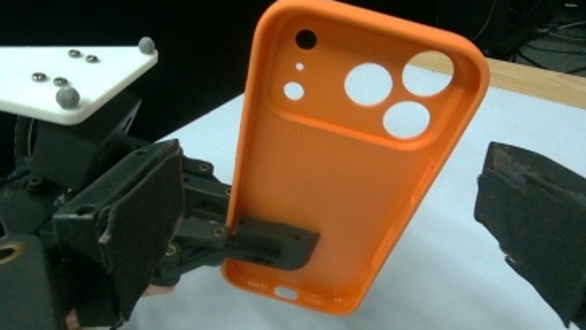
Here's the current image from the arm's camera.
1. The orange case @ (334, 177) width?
3.1in
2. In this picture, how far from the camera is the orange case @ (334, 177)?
5.9in
